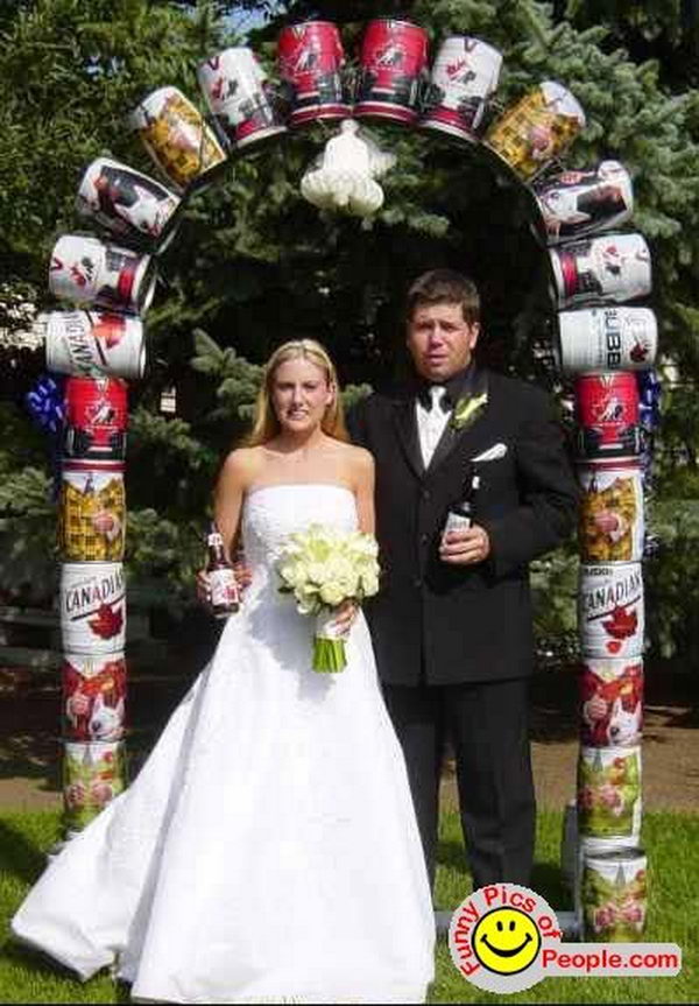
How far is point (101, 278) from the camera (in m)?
4.96
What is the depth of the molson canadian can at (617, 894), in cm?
480.9
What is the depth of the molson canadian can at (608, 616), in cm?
486.7
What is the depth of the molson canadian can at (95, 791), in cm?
509.0
